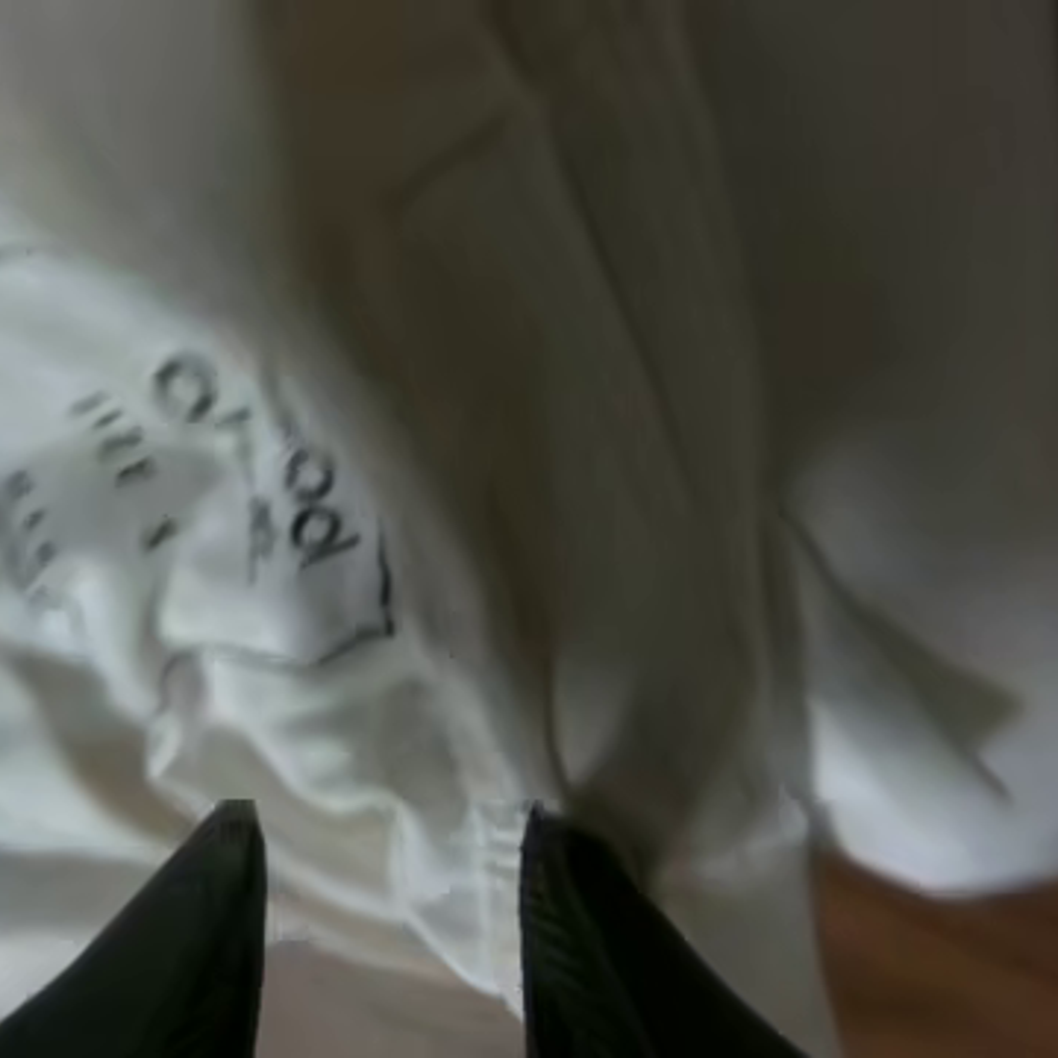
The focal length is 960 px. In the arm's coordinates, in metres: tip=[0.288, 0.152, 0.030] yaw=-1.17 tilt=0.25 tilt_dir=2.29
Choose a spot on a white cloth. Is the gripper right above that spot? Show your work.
White cloth: pixel (124, 371)
Where the gripper would land: (445, 703)
Offset right in the picture ≈ -0.041 m
Offset up in the picture ≈ 0.036 m
Picture right, in the arm's axes = (cos(yaw), sin(yaw)) = (cos(-1.17), sin(-1.17)) = (0.390, -0.921)
Picture up, in the arm's axes = (-sin(yaw), cos(yaw)) = (0.921, 0.390)
Move = offset right × picture right + offset up × picture up = -0.041 × (0.390, -0.921) + 0.036 × (0.921, 0.390) = (0.017, 0.052) m
Target = tip + move = (0.288, 0.152) + (0.017, 0.052) = (0.305, 0.204) m
Distance to move = √(0.017² + 0.052²) = 0.055 m
Lined up (within 0.02 m)? 0.055 ≥ 0.02, so no
